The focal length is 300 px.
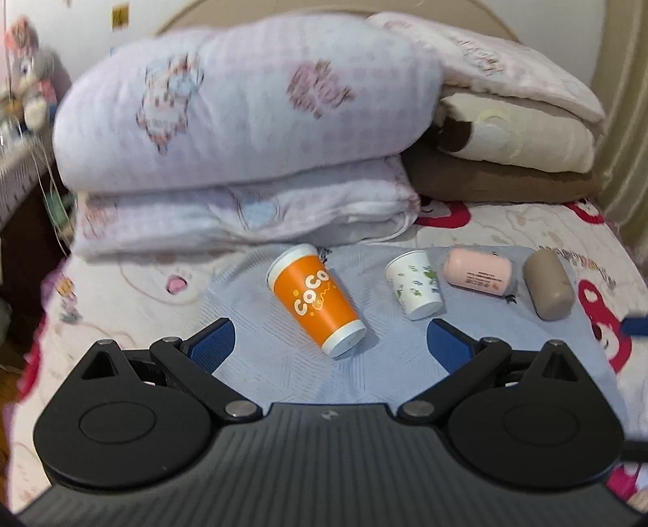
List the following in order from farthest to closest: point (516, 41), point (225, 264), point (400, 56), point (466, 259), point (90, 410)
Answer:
point (516, 41)
point (225, 264)
point (466, 259)
point (400, 56)
point (90, 410)

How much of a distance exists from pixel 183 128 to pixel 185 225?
0.531 feet

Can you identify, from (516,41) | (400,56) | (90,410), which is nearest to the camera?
(90,410)

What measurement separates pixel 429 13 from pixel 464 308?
844 mm

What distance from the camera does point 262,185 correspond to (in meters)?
0.481

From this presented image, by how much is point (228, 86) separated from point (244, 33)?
12.7 cm

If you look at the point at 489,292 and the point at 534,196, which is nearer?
the point at 489,292

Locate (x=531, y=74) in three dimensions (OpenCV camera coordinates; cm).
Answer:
(44.9, -38.8, 46.4)

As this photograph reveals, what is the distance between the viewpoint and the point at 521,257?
1.696 ft

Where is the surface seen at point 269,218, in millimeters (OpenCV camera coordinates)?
(-94, -53, 482)

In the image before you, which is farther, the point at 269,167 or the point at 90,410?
the point at 269,167

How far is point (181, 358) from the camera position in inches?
3.15

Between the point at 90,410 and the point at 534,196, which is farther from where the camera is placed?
the point at 534,196

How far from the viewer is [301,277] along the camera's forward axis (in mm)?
383

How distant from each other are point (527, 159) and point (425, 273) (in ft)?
1.403

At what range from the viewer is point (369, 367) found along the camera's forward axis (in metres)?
0.374

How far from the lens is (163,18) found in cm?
65.1

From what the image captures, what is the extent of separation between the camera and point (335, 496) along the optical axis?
0.037 metres

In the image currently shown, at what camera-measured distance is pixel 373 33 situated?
36.7 centimetres

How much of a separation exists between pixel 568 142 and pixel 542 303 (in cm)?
44.2

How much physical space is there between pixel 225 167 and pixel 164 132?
0.105 meters

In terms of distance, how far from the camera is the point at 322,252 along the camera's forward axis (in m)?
0.515

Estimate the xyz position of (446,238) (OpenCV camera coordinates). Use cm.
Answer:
(23.6, -2.5, 56.8)
